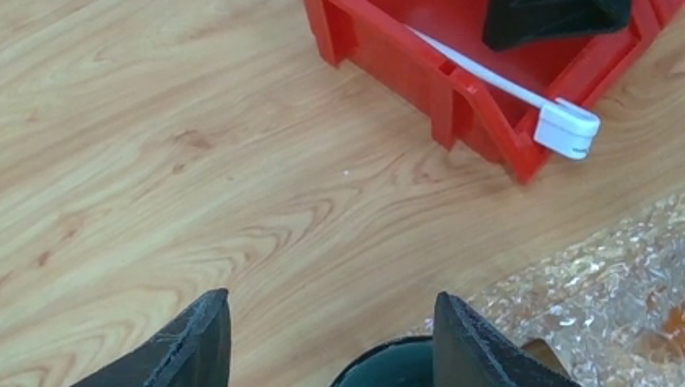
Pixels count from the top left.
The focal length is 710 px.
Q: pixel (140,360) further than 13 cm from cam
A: No.
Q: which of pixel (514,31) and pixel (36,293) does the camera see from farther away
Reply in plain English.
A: In this photo, of pixel (514,31) and pixel (36,293), the more distant one is pixel (36,293).
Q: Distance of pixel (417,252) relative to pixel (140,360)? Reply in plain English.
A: A straight line from pixel (140,360) to pixel (417,252) would be 29.4 cm long.
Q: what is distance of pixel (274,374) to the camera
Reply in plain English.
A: As far as I can tell, pixel (274,374) is 37.0 cm from the camera.
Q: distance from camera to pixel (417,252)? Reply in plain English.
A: Pixel (417,252) sits 38.7 cm from the camera.
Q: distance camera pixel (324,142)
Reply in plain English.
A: In this image, the depth of pixel (324,142) is roughly 42.1 cm.
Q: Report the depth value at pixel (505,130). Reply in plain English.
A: Seen from the camera, pixel (505,130) lies at a depth of 34.8 cm.
